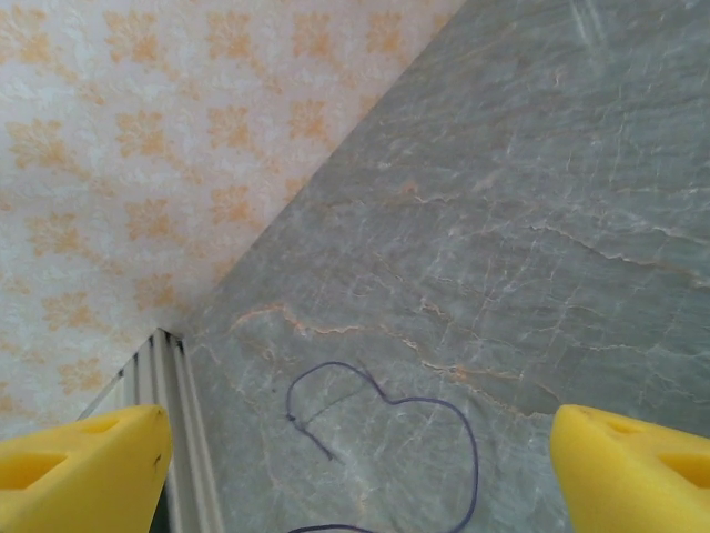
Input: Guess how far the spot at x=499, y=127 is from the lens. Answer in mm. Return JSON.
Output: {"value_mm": 338}
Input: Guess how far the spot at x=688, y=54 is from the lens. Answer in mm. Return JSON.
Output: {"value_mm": 260}
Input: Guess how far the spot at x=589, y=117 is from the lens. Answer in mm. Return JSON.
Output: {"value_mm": 283}
